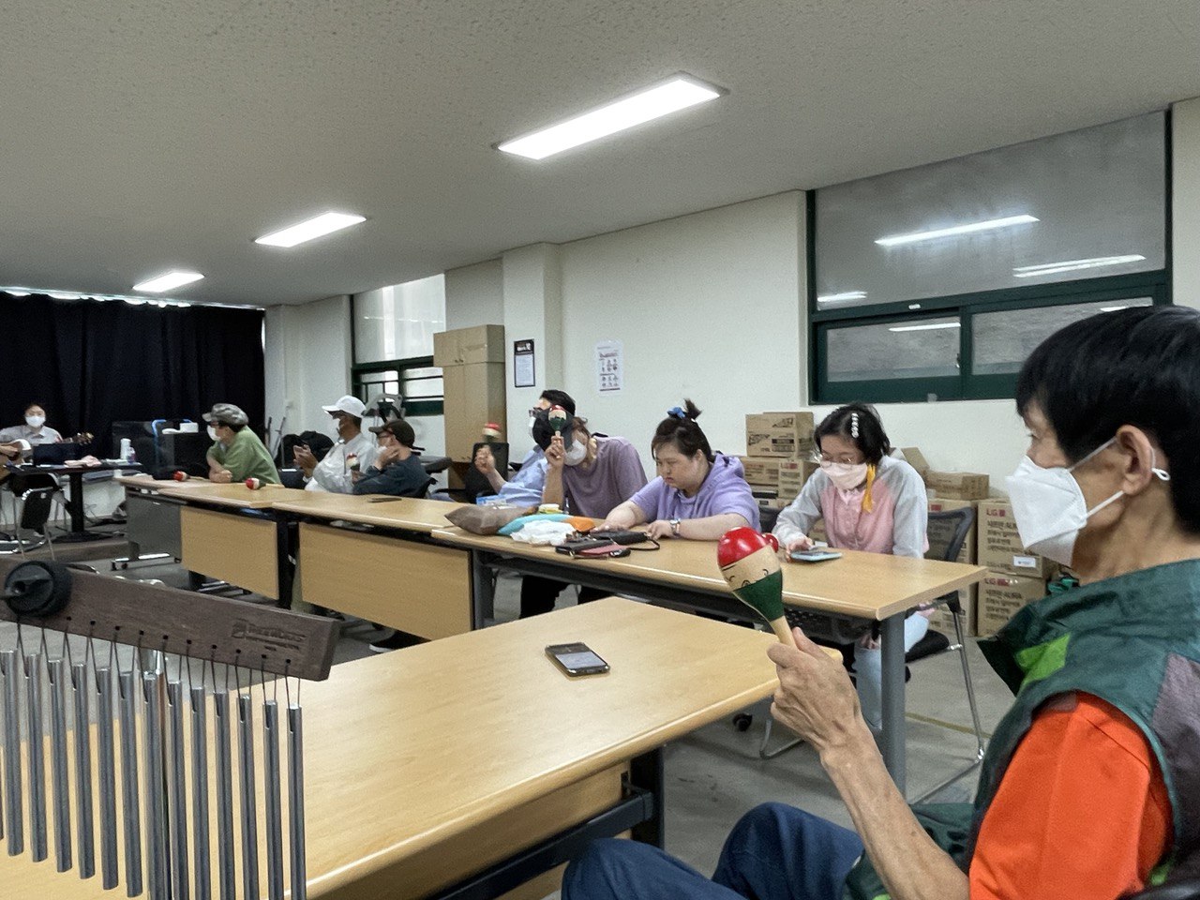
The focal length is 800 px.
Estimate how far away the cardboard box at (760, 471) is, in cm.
492.6
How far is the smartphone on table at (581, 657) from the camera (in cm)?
147.2
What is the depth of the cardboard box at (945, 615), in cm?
412.9
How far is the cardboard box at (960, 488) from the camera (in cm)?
421.1
